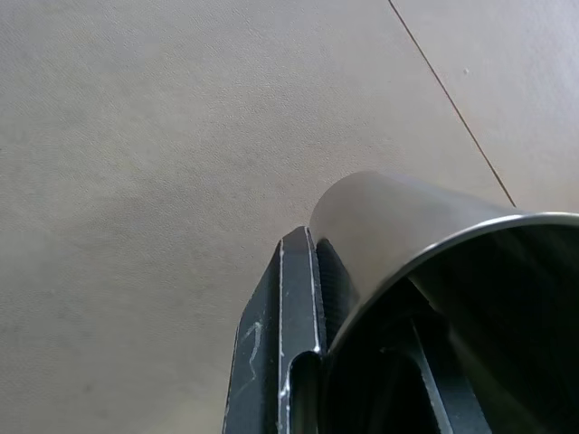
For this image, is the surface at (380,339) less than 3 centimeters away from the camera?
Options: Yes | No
No
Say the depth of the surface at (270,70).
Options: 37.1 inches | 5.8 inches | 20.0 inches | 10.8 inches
5.8 inches
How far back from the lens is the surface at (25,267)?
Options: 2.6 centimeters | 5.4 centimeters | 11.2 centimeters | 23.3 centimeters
11.2 centimeters
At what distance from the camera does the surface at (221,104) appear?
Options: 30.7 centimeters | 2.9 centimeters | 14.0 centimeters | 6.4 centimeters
14.0 centimeters
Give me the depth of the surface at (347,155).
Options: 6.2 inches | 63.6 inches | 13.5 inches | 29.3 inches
6.2 inches
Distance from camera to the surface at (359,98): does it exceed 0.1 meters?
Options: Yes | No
Yes
